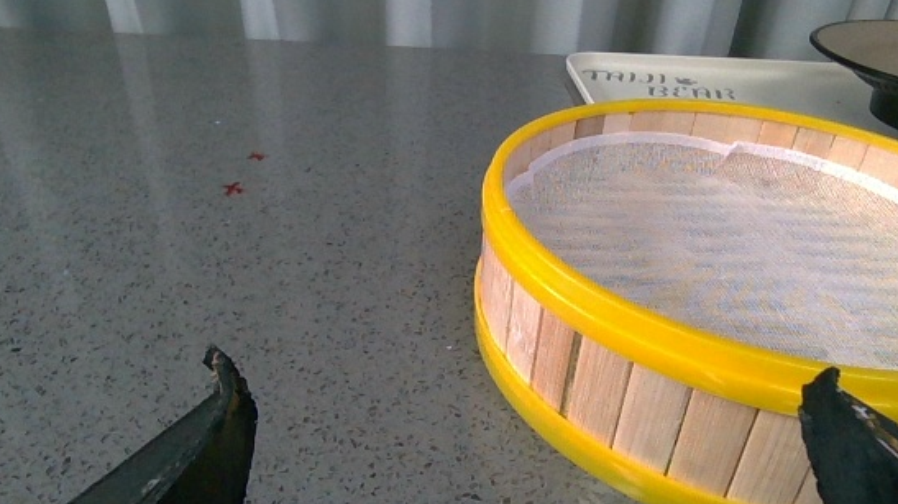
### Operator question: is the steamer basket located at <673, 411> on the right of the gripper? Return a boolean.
True

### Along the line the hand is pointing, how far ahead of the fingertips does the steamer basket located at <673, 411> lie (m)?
0.064

